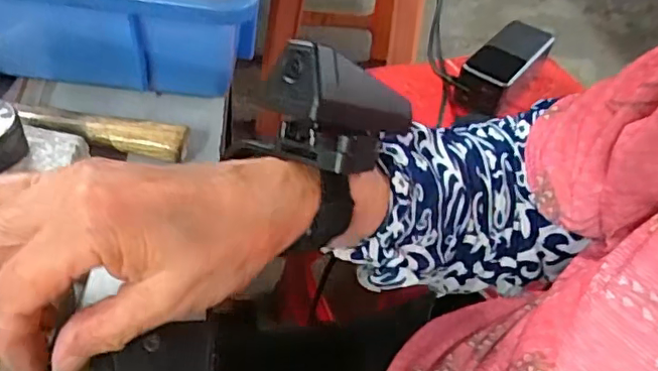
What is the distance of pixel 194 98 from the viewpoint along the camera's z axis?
1.213 ft

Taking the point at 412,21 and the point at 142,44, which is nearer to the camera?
the point at 142,44

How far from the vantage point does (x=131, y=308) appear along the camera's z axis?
0.650ft

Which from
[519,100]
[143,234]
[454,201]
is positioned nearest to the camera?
[143,234]

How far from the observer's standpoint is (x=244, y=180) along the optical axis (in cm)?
21.6

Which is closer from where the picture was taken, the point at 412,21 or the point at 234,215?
the point at 234,215

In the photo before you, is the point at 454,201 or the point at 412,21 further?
the point at 412,21

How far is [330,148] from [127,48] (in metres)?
0.177

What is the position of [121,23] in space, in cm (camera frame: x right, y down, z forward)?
(-12.0, -9.3, 31.6)

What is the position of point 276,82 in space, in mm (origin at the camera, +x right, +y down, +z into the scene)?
(-21, -41, 222)

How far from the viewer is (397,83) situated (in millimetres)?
631

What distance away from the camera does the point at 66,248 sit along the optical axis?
0.177 metres

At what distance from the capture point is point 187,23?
1.028ft

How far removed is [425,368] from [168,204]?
8.93 inches

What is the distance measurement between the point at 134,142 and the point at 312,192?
0.445 ft

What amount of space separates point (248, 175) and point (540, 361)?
13.5 cm

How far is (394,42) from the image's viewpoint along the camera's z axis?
124.2 centimetres

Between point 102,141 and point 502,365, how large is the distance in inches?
9.55

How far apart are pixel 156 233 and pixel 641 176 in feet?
0.617

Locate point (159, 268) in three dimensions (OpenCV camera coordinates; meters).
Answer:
(-0.060, 0.029, 0.193)

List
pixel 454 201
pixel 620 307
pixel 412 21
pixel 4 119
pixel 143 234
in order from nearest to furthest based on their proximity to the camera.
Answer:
pixel 143 234
pixel 620 307
pixel 4 119
pixel 454 201
pixel 412 21

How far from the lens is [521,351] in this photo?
0.246 m

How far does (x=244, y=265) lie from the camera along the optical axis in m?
0.211
